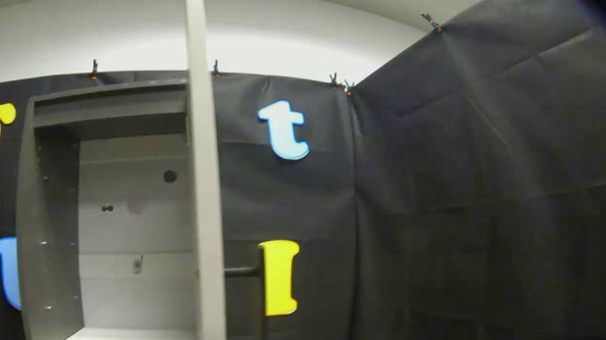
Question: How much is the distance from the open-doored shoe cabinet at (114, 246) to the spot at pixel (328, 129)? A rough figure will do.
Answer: Approximately 38 inches.

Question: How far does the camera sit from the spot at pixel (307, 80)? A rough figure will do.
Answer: Approximately 55 inches.

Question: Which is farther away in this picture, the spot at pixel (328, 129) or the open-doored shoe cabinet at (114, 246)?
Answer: The spot at pixel (328, 129).

